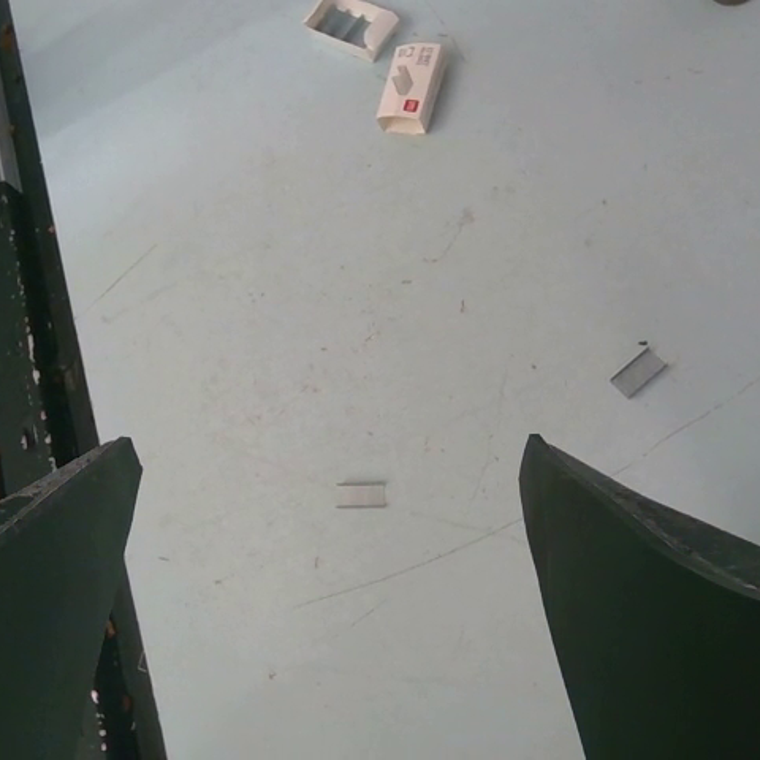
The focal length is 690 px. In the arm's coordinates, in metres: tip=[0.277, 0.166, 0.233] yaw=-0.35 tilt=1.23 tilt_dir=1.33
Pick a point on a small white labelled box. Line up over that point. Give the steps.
Small white labelled box: at (418, 59)
Spot straight below the gripper: (455, 545)
Error right in the image: about -0.003 m
Error up in the image: about 0.294 m
Image right, in the arm's axes = (cos(yaw), sin(yaw)) = (cos(-0.35), sin(-0.35)) = (0.939, -0.343)
Image up, in the arm's axes = (-sin(yaw), cos(yaw)) = (0.343, 0.939)
Move = error right * image right + error up * image up = -0.003 * (0.939, -0.343) + 0.294 * (0.343, 0.939) = (0.098, 0.277) m
Target = tip + move = (0.277, 0.166) + (0.098, 0.277) = (0.375, 0.443) m
Distance to move = sqrt(0.098^2 + 0.277^2) = 0.294 m
Lined up before moving (within 0.02 m)? 0.294 >= 0.02, so no
